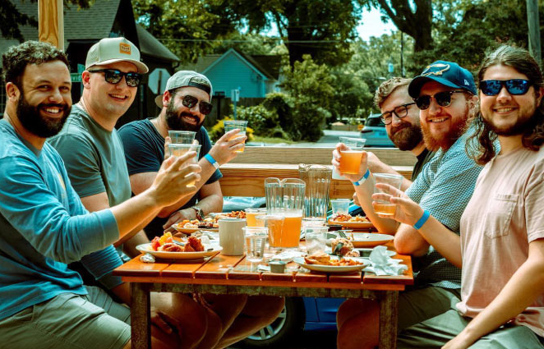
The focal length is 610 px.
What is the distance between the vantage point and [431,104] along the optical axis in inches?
134

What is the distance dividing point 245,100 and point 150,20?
891cm

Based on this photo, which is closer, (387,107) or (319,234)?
(319,234)

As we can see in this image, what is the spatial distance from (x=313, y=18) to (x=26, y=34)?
20.1 m

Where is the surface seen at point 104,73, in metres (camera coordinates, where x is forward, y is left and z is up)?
(3.87, 1.06, 0.64)

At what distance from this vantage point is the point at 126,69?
13.0 ft

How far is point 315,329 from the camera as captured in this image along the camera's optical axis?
5117mm

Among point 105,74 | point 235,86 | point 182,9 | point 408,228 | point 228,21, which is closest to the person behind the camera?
point 408,228

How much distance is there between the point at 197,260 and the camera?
2.76 metres

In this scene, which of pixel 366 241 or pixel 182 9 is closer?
pixel 366 241

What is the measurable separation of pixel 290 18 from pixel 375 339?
4196 centimetres

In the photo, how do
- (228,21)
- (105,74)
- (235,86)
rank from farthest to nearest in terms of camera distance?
1. (235,86)
2. (228,21)
3. (105,74)

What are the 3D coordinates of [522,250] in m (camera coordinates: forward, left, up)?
(2.46, -1.01, -0.31)

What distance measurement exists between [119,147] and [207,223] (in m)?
0.84

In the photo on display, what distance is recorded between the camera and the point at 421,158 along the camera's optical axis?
399 centimetres

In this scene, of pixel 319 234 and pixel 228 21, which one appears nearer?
pixel 319 234

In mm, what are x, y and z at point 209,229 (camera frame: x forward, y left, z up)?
(3499, 362, -317)

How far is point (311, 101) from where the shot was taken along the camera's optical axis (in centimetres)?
3746

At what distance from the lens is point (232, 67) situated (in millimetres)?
57311

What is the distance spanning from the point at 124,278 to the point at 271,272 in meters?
0.62

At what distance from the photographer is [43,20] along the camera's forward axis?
4230mm

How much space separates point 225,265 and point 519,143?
1368 mm

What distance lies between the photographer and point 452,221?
2.97 meters
